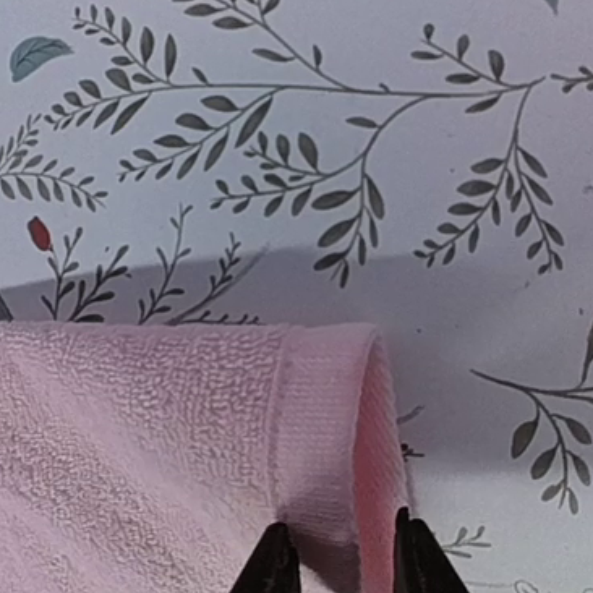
After going 1 cm forward, am I still short of the pink towel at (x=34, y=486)? Format: JSON
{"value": true}
What lateral correction lines the TCP up with the pink towel in cm? Format: JSON Use signs: + is right.
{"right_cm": -7.9}
